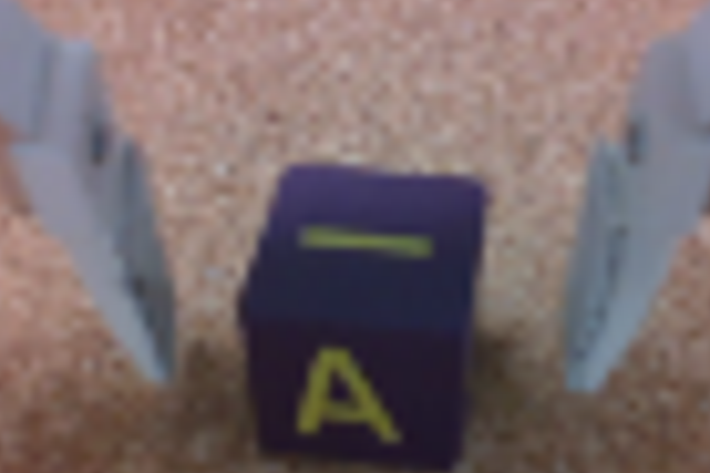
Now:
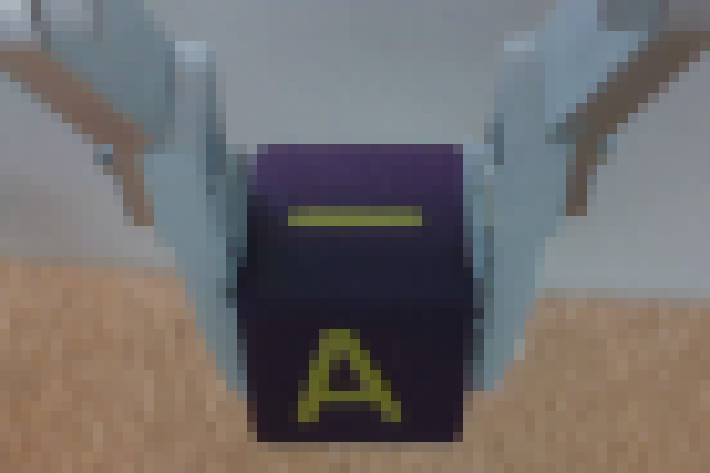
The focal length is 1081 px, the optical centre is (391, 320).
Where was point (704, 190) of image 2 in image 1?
out of view
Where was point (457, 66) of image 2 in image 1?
out of view
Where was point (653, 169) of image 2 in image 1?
out of view
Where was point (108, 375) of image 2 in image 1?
out of view
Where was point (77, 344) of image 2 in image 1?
out of view
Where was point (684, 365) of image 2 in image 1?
out of view
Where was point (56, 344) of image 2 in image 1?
out of view
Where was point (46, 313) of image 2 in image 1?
out of view
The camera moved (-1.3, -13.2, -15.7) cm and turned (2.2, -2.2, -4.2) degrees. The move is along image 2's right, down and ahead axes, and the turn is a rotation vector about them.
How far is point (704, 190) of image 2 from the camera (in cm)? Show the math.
Same point in image 1: out of view, so can't triangulate
Depth by eye ≈ 45.7 cm
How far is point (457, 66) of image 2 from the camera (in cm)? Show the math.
Same point in image 1: out of view, so can't triangulate
Depth by eye ≈ 44.0 cm
